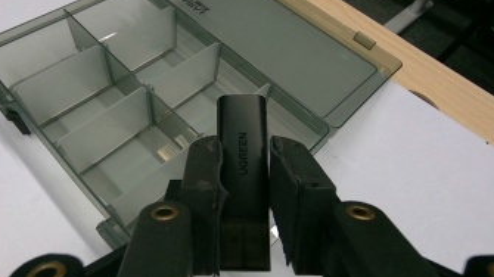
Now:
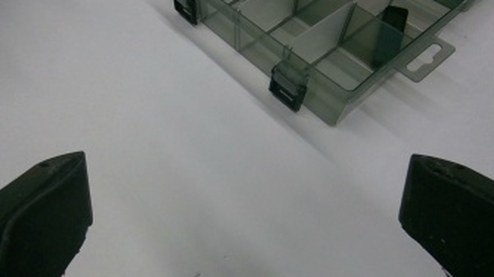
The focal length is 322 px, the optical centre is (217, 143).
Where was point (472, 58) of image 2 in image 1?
[341, 184]
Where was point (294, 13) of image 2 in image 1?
[153, 122]
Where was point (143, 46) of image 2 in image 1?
out of view
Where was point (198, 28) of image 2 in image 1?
[29, 138]
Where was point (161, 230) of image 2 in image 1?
out of view
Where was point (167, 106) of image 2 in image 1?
out of view
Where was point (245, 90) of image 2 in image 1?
[77, 234]
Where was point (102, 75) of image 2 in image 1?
out of view
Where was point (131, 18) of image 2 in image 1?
out of view
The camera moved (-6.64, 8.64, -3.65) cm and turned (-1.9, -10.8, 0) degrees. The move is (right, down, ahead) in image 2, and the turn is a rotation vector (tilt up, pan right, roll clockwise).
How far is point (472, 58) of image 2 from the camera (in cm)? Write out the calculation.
In image 1: (341, 184)
Lens distortion: small
Corrected for the turn = (341, 184) rotated by (1.9, 10.8, 0) degrees = (416, 177)
Shift in y = 177 - 58 = 119 px
Pixels from centre = 177 - 143 = 34 px
Depth = (focal length * move down - pixels from centre * move ahead) / shift = (322 * 8.64 - 34 * (-3.65)) / 119 = (2782.08 - (-124.1)) / 119 = 2906.18 / 119 = 24.4 cm
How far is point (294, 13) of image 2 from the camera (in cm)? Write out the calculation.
In image 1: (153, 122)
Lens distortion: small
Corrected for the turn = (153, 122) rotated by (1.9, 10.8, 0) degrees = (214, 112)
Shift in y = 112 - 13 = 99 px
Pixels from centre = 112 - 143 = -31 px
Depth = (focal length * move down - pixels from centre * move ahead) / shift = (322 * 8.64 - (-31) * (-3.65)) / 99 = (2782.08 - 113.15) / 99 = 2668.93 / 99 = 27.0 cm
